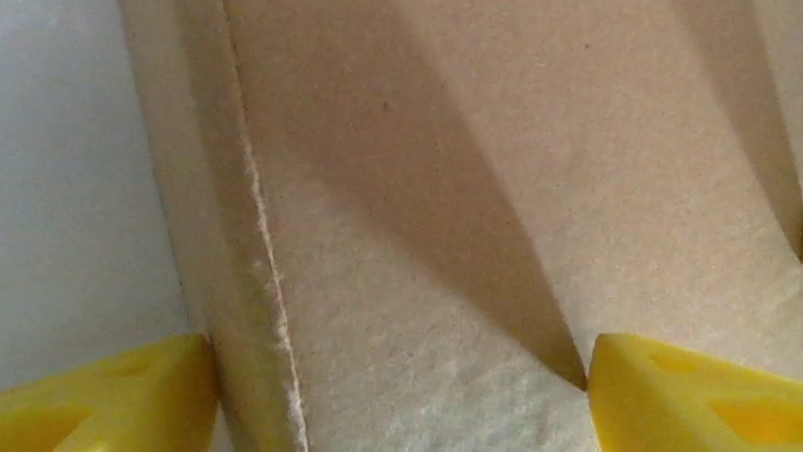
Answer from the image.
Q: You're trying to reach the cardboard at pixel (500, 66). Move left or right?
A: right
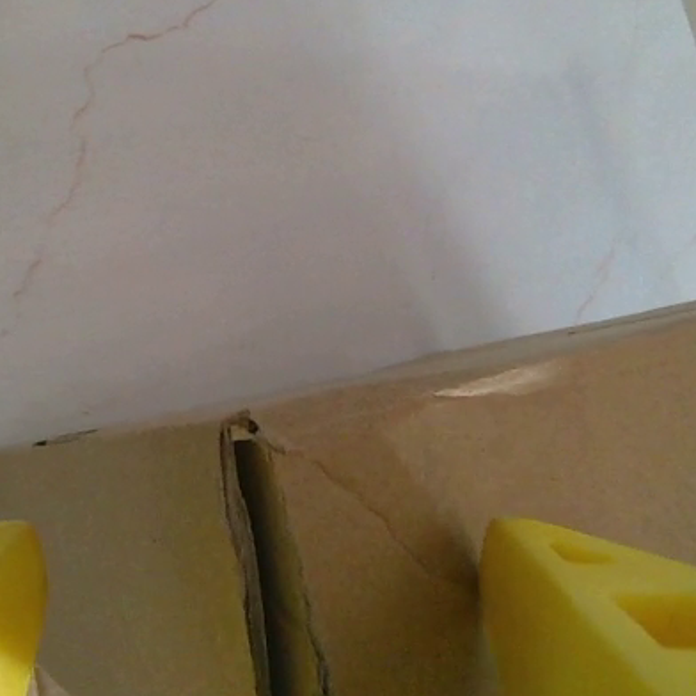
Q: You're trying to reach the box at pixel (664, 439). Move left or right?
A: right
